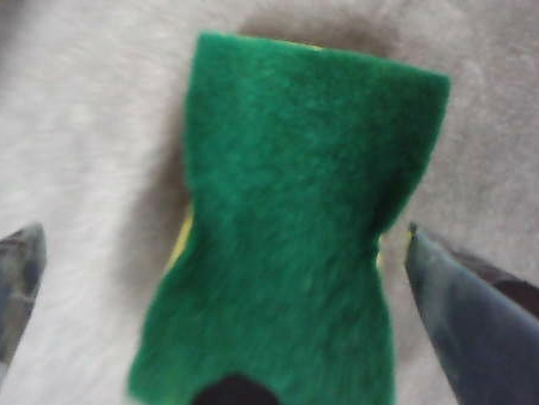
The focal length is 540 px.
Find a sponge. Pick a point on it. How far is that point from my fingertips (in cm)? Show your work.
Where the fingertips would meet: at (226, 237), depth ≈ 13.4 cm
Sponge: at (309, 140), depth ≈ 13.3 cm
Forward = object depth - fingertip depth = 13.3 - 13.4 = -0.1 cm
Right of the fingertips ≈ 2.0 cm
Down from the fingertips ≈ -2.4 cm
Distance = √(forward² + right² + down²) = √((-0.1)² + 2.0² + (-2.4)²) = 3.1 cm
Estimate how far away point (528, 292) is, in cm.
9.8
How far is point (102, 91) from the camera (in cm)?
17.6
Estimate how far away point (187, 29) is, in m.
0.17
